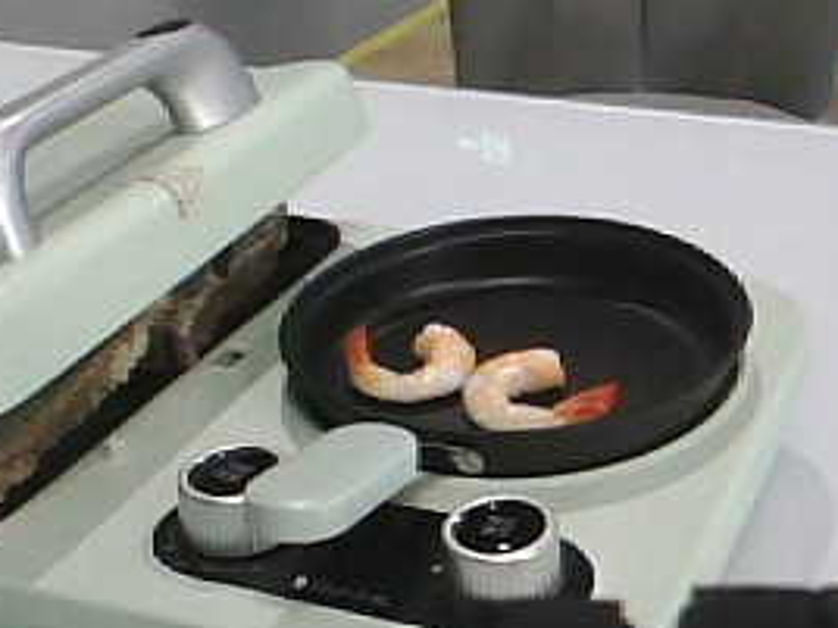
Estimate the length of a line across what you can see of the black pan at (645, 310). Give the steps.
Actual size ≈ 15.8 cm
Edges: (282, 345), (742, 345)
Size in pixels = 742 - 282 = 460 px
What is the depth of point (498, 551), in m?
0.415
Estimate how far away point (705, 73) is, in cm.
186.4
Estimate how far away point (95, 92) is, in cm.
49.6
